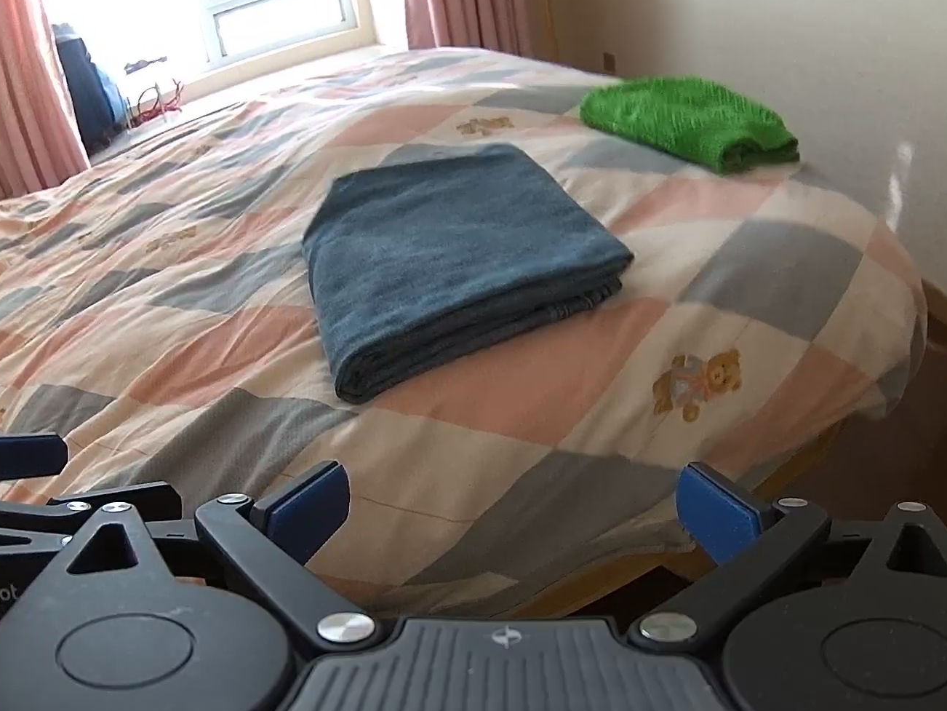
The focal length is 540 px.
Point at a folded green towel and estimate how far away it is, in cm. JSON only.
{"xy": [689, 129], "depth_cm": 59.0}
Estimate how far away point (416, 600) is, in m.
0.359
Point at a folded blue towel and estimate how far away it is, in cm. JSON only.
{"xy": [456, 260], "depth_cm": 40.8}
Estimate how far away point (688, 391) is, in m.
0.382
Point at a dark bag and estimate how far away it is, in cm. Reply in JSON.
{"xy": [88, 86], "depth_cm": 160.9}
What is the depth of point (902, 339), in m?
0.447
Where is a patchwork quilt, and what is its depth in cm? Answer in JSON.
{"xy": [150, 304], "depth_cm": 48.2}
